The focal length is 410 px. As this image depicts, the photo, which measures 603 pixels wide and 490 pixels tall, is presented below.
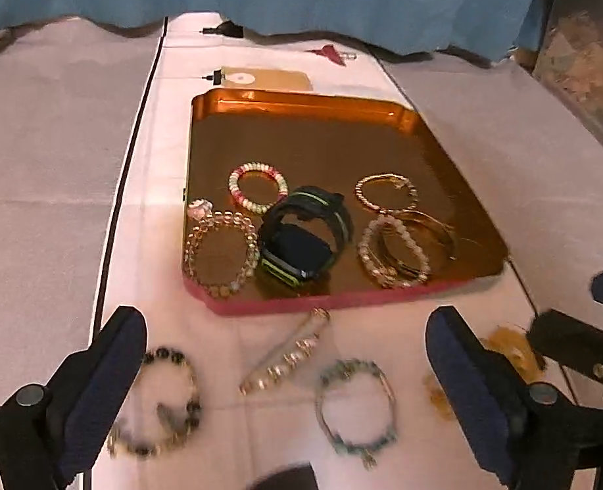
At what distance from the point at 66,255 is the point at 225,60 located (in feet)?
1.147

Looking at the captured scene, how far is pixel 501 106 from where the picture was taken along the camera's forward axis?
1.756ft

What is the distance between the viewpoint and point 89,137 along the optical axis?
347 millimetres

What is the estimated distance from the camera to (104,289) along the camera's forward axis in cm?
25.0

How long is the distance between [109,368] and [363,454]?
0.170 meters

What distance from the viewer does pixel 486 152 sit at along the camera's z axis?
0.437 meters

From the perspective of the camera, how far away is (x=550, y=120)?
1.746 ft

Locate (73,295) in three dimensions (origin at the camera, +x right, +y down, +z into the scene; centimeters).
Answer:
(-15.2, 3.7, 24.1)

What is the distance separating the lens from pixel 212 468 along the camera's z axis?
0.191 m

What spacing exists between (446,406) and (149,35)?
1.931ft

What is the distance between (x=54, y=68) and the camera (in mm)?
425

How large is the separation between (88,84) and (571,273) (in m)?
0.564

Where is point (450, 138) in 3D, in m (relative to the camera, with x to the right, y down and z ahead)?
(0.176, -0.122, 0.443)

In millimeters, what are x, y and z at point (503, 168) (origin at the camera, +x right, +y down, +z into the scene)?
(233, -82, 420)

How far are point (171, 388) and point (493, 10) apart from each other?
0.691 m

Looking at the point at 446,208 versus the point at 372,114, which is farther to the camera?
the point at 372,114

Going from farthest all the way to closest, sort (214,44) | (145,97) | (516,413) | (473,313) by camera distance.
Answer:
1. (214,44)
2. (145,97)
3. (473,313)
4. (516,413)

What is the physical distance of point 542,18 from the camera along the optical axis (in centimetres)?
59.2

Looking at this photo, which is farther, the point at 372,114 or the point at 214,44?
the point at 214,44

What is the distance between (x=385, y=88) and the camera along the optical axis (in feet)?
1.649

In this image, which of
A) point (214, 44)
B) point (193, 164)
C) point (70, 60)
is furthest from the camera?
point (214, 44)

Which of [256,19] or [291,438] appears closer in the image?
[291,438]

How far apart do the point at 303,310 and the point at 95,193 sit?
7.65 inches
